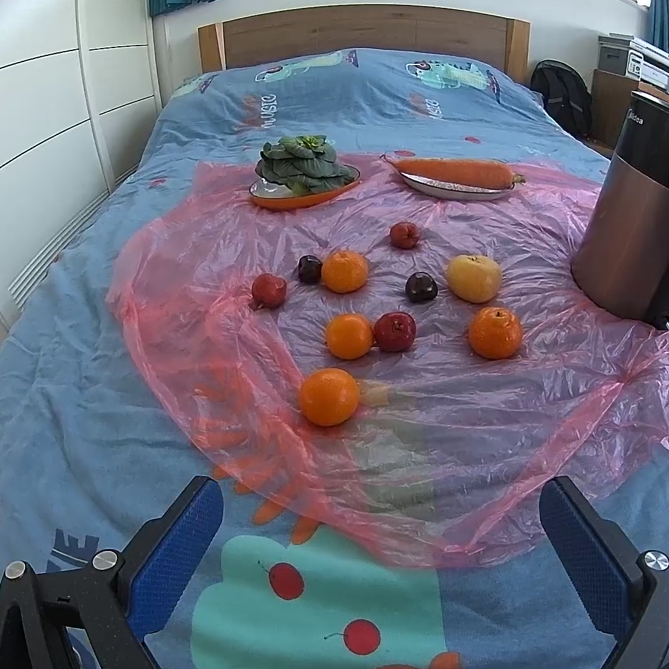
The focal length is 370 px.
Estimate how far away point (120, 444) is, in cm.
23.8
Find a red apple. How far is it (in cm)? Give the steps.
Pixel: (395, 332)
Edges: (374, 336), (416, 328)
Size in the image = sqrt((416 - 374)^2 + (336 - 328)^2) = 43 px
Actual size ≈ 3.4 cm
Distance from the camera = focal length * actual size / size in the image = 370 * 3.4 / 43 = 29.3 cm
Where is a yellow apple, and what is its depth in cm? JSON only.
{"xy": [472, 275], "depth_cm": 32.9}
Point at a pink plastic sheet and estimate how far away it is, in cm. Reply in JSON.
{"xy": [435, 475], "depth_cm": 22.6}
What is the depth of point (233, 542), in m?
0.197
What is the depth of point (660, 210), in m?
0.252
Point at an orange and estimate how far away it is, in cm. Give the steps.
Pixel: (331, 393)
Edges: (299, 397), (359, 397)
Size in the image = 359 - 299 = 60 px
Actual size ≈ 4.1 cm
Distance from the camera = focal length * actual size / size in the image = 370 * 4.1 / 60 = 25.3 cm
